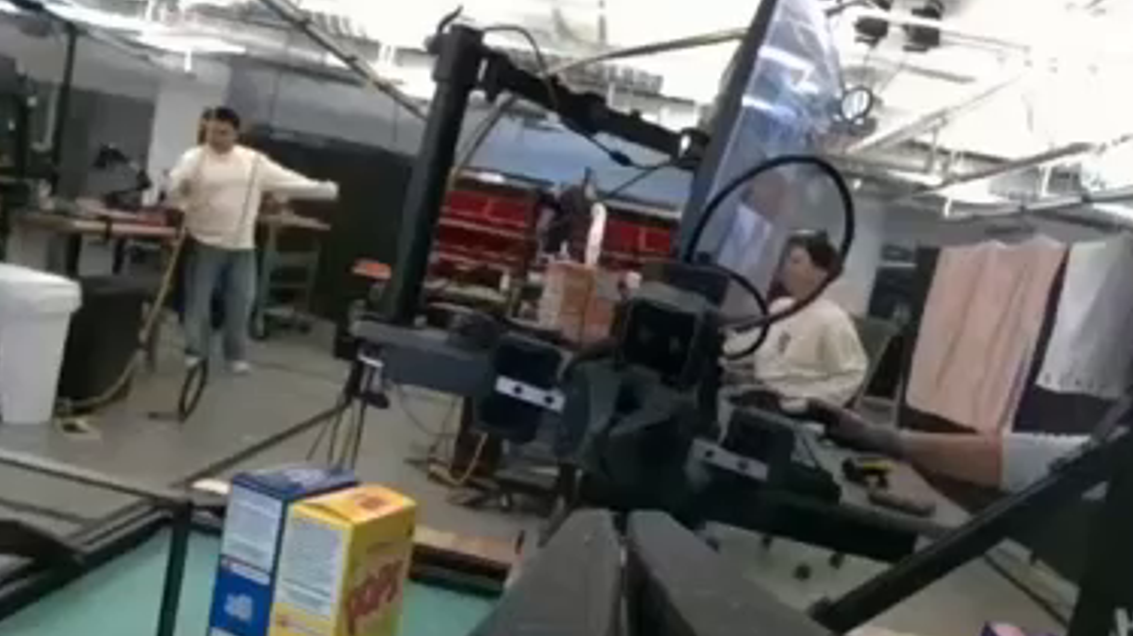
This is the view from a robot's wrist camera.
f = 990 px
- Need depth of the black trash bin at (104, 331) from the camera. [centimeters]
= 422.3
